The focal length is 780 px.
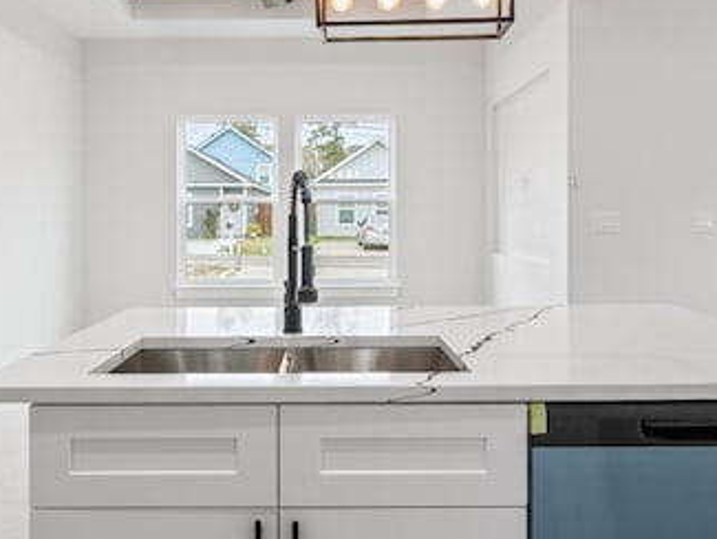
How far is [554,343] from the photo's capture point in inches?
72.0

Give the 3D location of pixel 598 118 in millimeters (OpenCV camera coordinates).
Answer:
(1341, -848, 4386)

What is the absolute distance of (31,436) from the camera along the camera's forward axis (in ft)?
4.64

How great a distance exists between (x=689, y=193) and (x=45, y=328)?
177 inches

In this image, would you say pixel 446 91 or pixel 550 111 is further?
pixel 446 91

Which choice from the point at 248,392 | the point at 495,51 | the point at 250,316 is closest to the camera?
the point at 248,392

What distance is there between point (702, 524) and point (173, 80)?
598cm

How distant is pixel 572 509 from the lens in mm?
1445

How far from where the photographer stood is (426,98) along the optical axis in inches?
263

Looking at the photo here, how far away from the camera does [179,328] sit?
2136 mm

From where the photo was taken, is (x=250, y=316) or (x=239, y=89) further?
(x=239, y=89)

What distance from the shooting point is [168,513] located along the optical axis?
4.63 feet

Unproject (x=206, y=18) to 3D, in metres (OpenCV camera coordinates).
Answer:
(-1.19, -1.96, 6.02)

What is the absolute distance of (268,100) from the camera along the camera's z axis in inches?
262

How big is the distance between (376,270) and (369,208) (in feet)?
1.78

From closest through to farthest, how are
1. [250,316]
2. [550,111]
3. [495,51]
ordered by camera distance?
[250,316], [550,111], [495,51]

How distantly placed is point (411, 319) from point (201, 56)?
196 inches

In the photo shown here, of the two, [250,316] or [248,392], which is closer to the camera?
[248,392]

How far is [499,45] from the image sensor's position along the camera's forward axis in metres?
6.03

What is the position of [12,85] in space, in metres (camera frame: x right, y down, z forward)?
(-2.30, -1.23, 5.10)

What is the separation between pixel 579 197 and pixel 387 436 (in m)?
3.29

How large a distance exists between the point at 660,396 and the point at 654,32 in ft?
11.6

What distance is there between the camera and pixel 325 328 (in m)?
2.13
